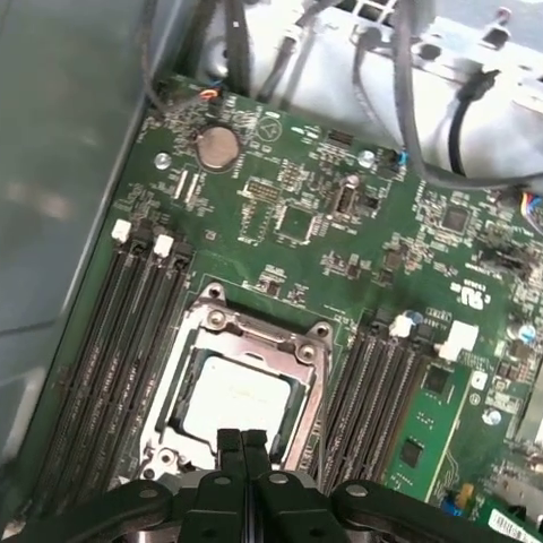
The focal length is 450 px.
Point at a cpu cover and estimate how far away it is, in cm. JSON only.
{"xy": [197, 341], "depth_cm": 21.2}
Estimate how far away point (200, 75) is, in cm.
24.0
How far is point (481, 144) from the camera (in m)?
0.235
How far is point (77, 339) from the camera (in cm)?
21.9
